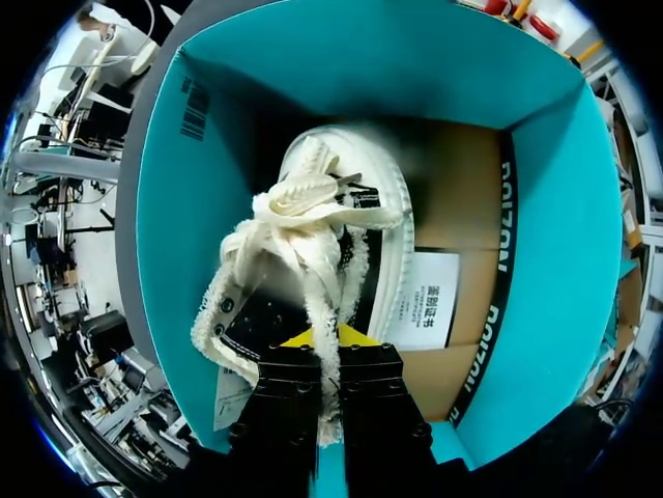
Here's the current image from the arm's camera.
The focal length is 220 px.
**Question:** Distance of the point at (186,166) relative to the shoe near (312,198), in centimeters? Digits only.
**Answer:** 8.5

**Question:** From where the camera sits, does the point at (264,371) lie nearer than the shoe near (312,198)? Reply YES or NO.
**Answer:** YES

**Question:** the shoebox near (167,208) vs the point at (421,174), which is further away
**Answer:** point at (421,174)

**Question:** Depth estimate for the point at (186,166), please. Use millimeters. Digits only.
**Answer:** 106

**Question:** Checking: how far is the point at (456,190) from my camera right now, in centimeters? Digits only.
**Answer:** 19.4

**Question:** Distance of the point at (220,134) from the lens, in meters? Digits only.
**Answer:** 0.131

